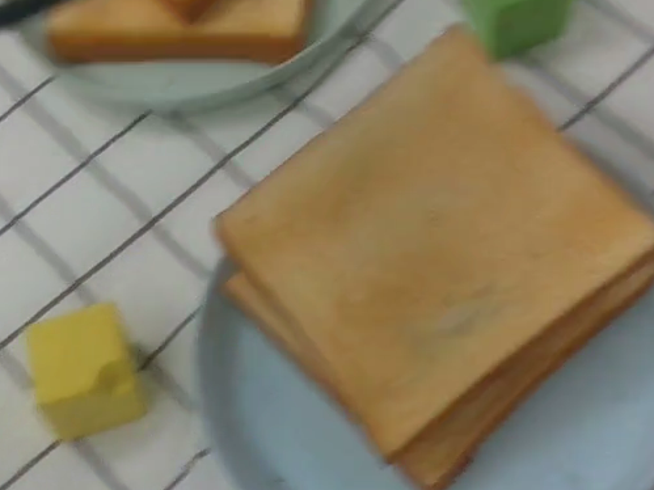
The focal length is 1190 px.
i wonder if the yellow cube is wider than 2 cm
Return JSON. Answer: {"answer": true}
